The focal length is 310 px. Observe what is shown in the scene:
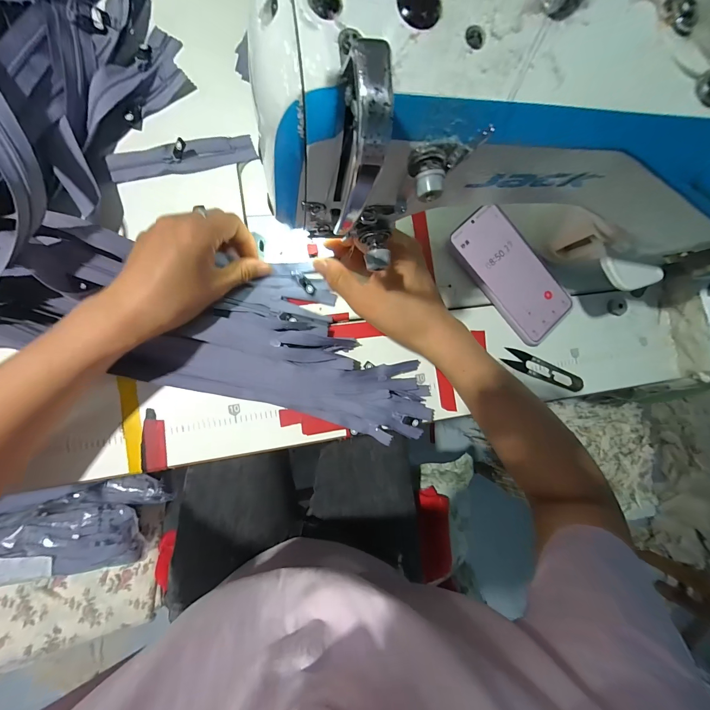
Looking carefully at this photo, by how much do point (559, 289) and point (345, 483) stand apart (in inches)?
15.53

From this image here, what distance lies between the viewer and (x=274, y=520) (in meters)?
0.45

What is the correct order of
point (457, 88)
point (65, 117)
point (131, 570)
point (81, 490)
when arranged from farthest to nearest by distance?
point (131, 570)
point (81, 490)
point (65, 117)
point (457, 88)

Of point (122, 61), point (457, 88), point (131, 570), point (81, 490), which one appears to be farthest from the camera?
point (131, 570)

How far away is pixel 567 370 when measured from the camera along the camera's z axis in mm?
376

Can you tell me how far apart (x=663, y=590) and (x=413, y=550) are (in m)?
1.72

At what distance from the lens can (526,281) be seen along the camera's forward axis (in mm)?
353

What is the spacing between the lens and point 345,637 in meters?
0.23

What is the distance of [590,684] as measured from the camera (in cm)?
18.2

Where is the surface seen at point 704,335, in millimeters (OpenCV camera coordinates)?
(411, -23, 368)

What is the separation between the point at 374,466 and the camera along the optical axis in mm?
482

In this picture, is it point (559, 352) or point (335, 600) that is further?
point (559, 352)

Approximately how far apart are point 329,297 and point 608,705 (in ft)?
1.11

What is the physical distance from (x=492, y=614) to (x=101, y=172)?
1.693 ft

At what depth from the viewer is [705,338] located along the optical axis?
36.7cm

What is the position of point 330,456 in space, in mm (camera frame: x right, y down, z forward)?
(-40, 167, 511)

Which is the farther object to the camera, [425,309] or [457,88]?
[425,309]

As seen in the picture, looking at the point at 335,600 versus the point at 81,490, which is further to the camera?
the point at 81,490

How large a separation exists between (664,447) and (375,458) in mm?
1632

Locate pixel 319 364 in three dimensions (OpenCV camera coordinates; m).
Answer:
(-0.034, 0.009, 0.300)

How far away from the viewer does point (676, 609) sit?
1357 mm

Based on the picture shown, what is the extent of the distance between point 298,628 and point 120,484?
17.64 inches

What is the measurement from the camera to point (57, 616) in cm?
55.5
